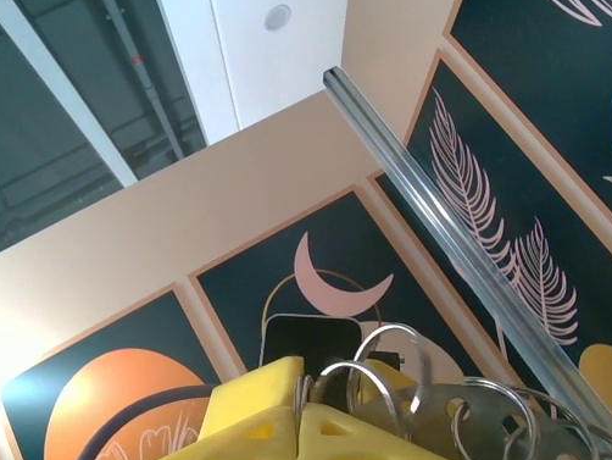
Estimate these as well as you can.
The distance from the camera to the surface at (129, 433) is sixty-nine centimetres.
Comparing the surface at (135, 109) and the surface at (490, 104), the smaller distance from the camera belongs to the surface at (490, 104).
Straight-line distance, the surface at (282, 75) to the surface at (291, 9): thirty-nine centimetres.
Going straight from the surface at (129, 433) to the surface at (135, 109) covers two hundred fifty-three centimetres.
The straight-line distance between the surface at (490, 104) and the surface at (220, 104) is two hundred fourteen centimetres.
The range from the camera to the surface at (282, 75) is two hundred fifty-three centimetres.
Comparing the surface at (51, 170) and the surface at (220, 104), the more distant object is the surface at (51, 170).
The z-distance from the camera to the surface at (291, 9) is two hundred eighteen centimetres.
